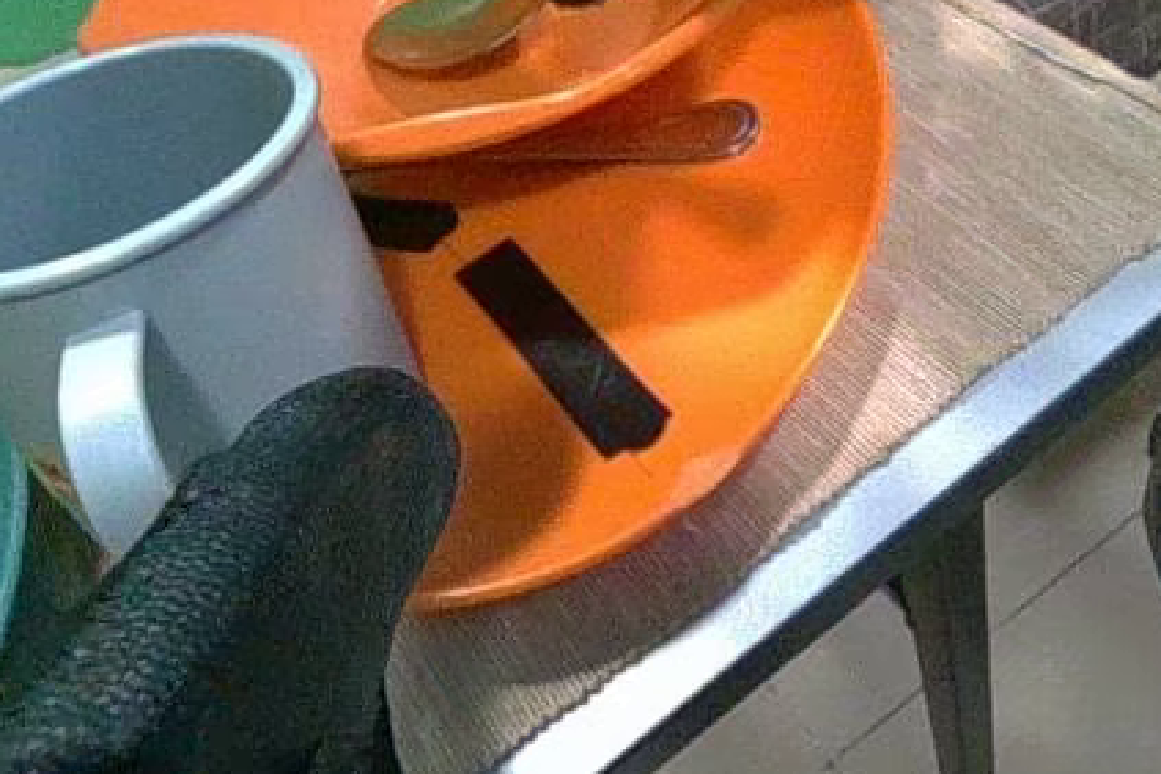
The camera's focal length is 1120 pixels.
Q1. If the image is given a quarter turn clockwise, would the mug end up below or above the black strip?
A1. Above.

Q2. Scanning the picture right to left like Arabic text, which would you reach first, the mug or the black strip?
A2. The black strip.

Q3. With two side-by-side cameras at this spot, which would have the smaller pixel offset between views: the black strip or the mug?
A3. The black strip.

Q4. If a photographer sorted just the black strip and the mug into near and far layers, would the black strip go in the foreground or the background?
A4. The background.

